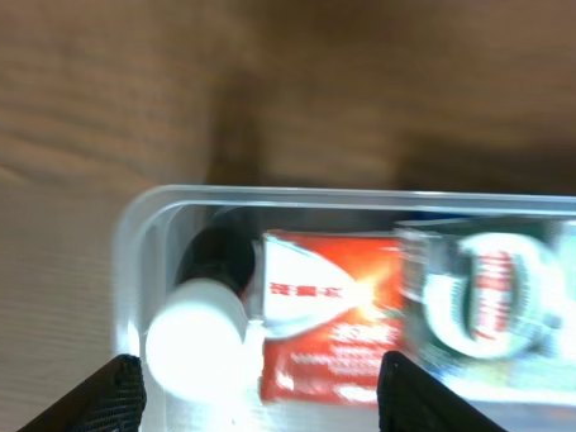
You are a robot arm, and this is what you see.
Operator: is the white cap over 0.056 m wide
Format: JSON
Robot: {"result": false}
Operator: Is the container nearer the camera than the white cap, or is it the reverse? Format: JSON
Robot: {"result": "white cap"}
